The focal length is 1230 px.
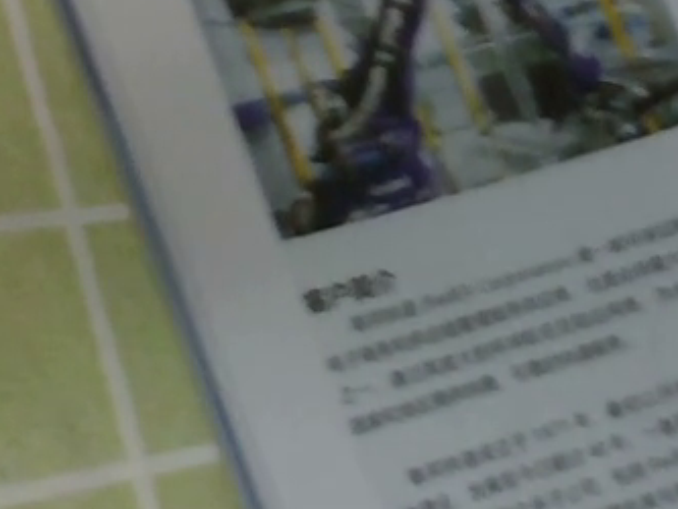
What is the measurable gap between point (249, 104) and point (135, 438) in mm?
63

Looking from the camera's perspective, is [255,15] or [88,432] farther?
[255,15]

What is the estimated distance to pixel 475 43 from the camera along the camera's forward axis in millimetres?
228

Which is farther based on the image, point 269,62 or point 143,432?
point 269,62

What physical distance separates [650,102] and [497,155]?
0.032 metres

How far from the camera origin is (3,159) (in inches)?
7.67

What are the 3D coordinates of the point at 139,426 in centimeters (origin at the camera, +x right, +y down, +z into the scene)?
(-3.1, 2.7, 18.8)

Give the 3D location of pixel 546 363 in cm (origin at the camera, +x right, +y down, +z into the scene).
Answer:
(3.6, 1.9, 21.3)

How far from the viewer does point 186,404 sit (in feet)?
0.632

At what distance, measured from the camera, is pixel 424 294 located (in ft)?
0.693

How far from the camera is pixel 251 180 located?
21.2 cm

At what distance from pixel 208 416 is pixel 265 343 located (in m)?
0.016

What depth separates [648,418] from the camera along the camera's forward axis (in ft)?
0.701

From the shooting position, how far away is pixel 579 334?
0.709 ft

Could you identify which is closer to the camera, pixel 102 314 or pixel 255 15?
pixel 102 314

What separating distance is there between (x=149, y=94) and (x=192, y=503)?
7.0cm

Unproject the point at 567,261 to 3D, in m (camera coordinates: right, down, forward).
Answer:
(0.040, 0.001, 0.219)

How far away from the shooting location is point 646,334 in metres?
0.218

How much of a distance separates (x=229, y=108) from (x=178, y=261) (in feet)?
0.101

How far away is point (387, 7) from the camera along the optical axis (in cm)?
22.7

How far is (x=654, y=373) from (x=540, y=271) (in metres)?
0.026
